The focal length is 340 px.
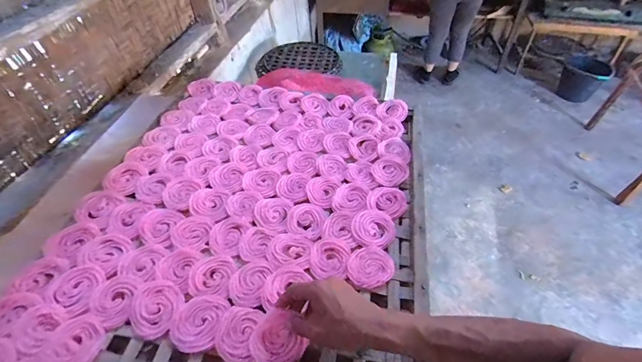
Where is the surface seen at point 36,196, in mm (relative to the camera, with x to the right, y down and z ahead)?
(-626, 33, 779)

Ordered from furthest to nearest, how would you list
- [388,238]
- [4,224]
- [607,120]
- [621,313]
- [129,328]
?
1. [607,120]
2. [621,313]
3. [4,224]
4. [388,238]
5. [129,328]

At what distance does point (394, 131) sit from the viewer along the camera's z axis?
0.74 metres

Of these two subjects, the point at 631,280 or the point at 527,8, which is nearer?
the point at 631,280

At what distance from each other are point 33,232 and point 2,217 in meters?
0.13

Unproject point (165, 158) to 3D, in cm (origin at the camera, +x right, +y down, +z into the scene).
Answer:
(-31.6, -4.6, 70.6)

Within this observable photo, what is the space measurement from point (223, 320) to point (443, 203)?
1.50m

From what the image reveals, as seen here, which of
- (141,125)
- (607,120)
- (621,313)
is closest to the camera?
(141,125)

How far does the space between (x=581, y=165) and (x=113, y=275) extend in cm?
221.1

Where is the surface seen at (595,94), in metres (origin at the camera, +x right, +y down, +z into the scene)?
(1.789, -0.563, 2.097)

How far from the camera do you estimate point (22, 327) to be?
1.575ft

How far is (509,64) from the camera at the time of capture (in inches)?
94.20

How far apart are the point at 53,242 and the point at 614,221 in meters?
2.15

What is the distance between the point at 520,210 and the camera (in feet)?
5.50

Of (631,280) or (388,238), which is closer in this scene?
(388,238)

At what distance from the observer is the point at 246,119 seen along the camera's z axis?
80.1 centimetres

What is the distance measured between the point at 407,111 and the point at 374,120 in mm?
92

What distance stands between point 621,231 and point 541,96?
3.700ft

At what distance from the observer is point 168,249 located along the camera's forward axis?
563 mm

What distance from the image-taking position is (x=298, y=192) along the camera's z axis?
25.60 inches

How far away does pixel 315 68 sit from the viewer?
4.915ft

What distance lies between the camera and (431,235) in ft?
5.33

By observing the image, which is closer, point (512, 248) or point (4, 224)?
point (4, 224)
